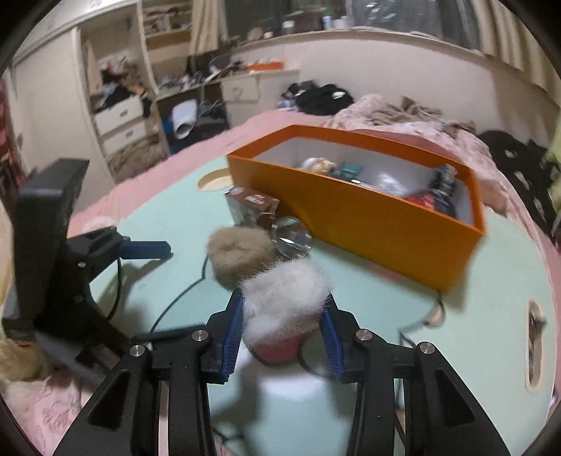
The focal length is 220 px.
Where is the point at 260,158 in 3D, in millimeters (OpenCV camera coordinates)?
(-25, -97, 252)

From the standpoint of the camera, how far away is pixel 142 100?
119.8 centimetres

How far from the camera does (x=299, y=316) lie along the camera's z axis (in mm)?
89

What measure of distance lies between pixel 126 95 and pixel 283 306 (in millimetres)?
1978

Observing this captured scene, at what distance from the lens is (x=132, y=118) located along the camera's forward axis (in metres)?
1.22

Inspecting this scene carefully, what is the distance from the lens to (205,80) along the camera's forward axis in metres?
1.40

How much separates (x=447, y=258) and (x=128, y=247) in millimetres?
269

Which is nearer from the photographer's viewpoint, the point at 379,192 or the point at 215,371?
the point at 215,371

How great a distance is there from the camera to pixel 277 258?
0.558 ft

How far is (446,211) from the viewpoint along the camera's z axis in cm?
14.8

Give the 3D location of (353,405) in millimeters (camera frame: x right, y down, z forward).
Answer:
(44, 100, 94)

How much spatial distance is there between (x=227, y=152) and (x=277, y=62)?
3.307 ft

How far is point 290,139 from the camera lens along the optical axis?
0.916 feet

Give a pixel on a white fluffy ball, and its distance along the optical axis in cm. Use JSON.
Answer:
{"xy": [286, 298], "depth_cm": 9.4}

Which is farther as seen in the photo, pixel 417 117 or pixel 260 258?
pixel 417 117

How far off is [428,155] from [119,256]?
0.33 metres

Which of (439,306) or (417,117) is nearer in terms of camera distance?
(439,306)

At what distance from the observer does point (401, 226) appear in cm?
12.9
